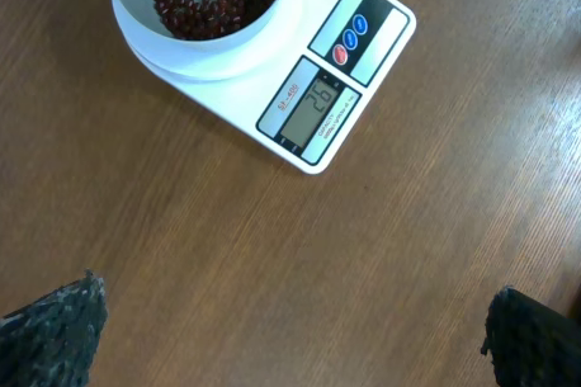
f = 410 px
I need the approach-axis distance from the fingertips to the scale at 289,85. In centimetres, please. Number only.
Answer: 23.7
Is the gap between the fingertips and the display at 317,102 smaller than 50 centimeters? True or false?
Answer: true
How far left/right must the TCP travel to sit in line with the scale? In centimetres, please.
Answer: 0.9 to the left
